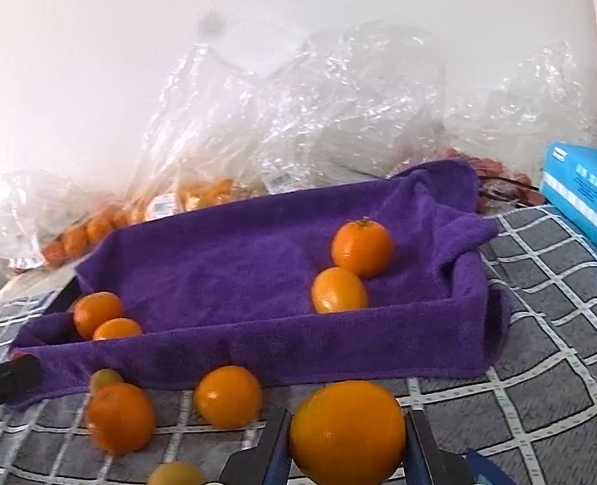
- What's the spatial distance between the small yellow fruit at (174, 483) and the purple tray at (247, 266)?
- I get 8.1 in.
- How much is the distance from pixel (554, 52) to pixel (220, 134)?
- 16.6 in
- what depth is pixel (304, 57) at
- I'd say 18.2 in.
- Between the purple tray at (247, 266) and the small yellow fruit at (174, 483), which is further from where the shot was taken?
- It's the purple tray.
- Of pixel (67, 296) and pixel (554, 52), which lies nearer to the camera?
- Pixel (67, 296) is the nearer one.
- What's the straight distance from pixel (67, 296) over to pixel (187, 114)?
- They're about 10.2 in apart.
- distance camera pixel (187, 114)
- Somewhere near 17.8 in.
